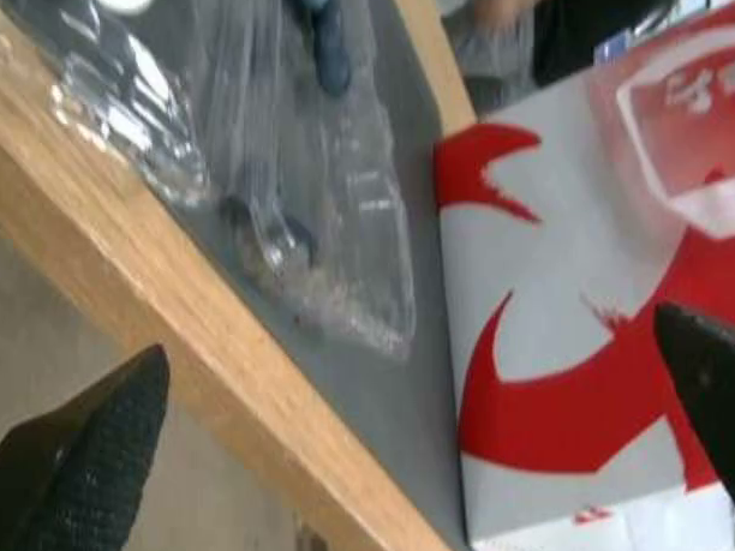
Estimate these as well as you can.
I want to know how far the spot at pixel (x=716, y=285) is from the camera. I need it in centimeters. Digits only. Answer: 35.0
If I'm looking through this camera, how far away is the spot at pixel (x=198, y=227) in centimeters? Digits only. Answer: 18.8
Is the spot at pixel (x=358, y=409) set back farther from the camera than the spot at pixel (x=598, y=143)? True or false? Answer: False
